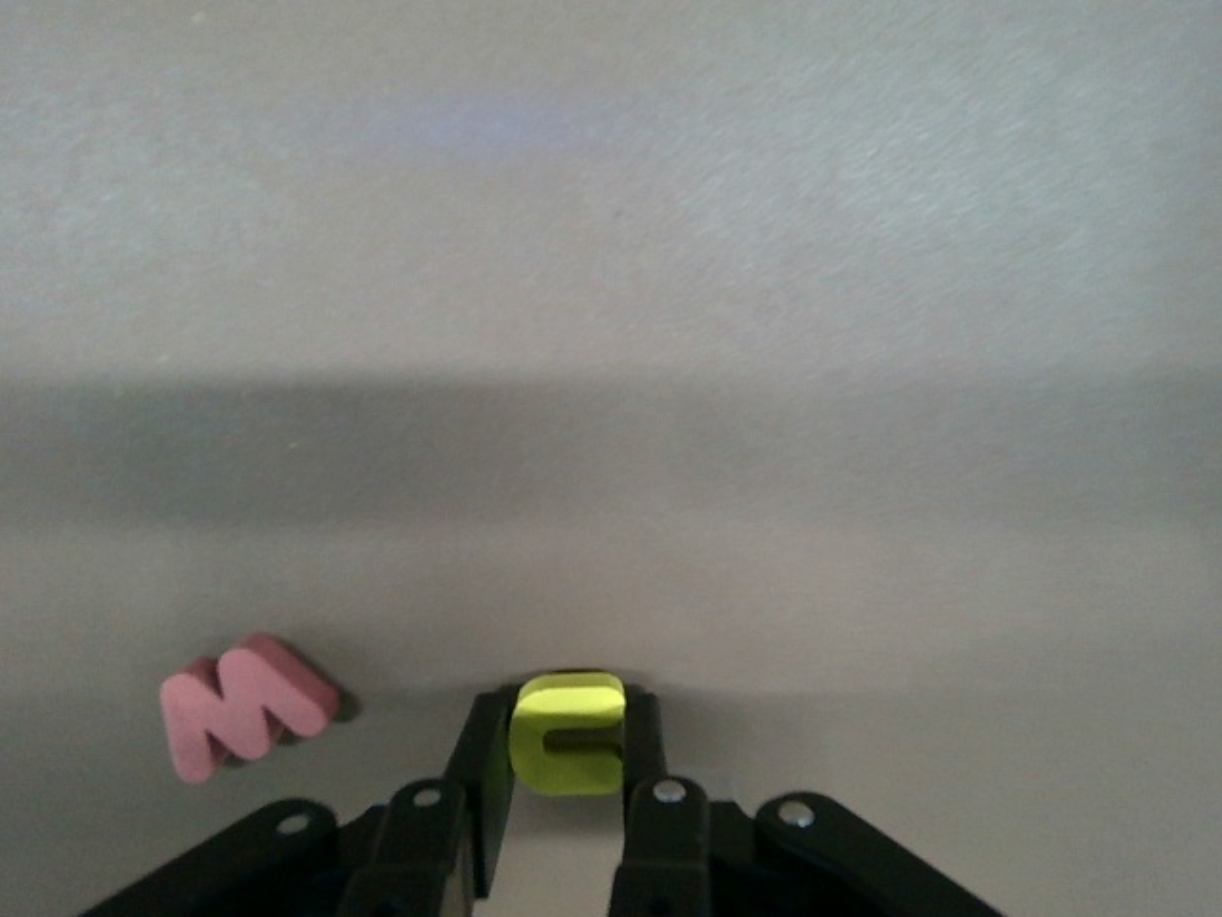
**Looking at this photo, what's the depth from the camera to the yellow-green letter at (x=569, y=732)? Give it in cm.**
14.8cm

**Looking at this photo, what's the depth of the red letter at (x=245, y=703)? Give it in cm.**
15.6cm

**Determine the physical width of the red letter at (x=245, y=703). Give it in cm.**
2.4cm

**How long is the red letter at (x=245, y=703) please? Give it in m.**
0.035m

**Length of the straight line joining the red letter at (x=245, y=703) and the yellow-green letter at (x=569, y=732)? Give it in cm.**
7.0cm

